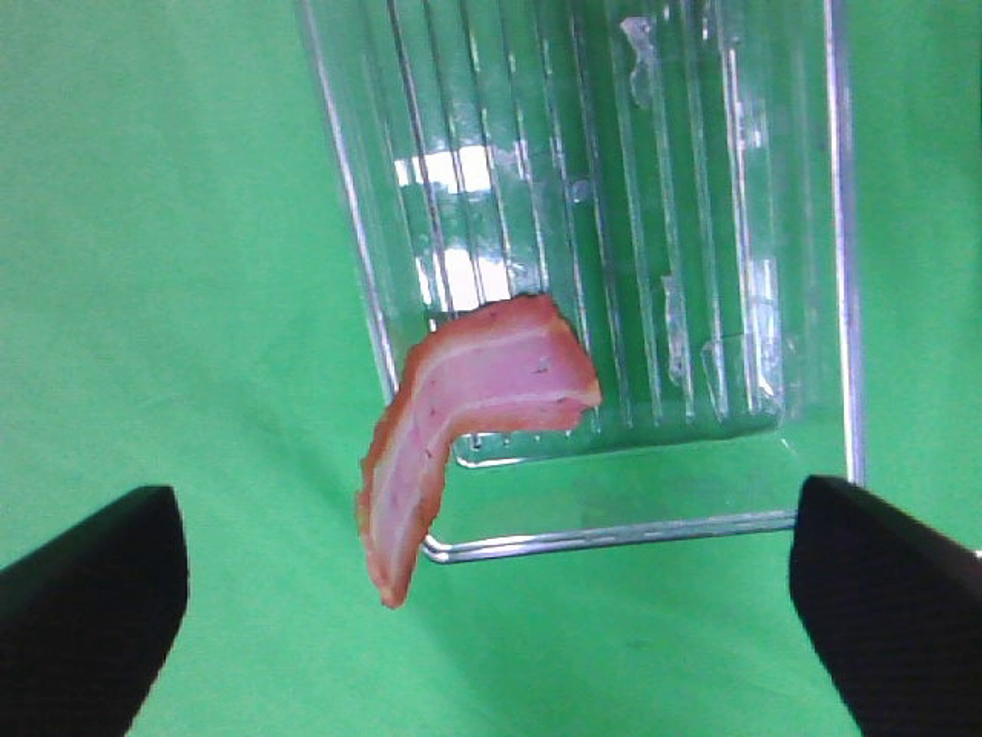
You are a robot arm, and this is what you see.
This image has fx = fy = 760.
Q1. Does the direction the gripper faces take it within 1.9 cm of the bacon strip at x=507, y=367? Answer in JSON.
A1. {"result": false}

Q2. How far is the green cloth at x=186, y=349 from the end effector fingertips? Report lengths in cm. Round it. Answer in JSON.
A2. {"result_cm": 18}

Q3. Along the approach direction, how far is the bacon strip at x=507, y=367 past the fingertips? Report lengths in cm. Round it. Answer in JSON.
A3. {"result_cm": 14}

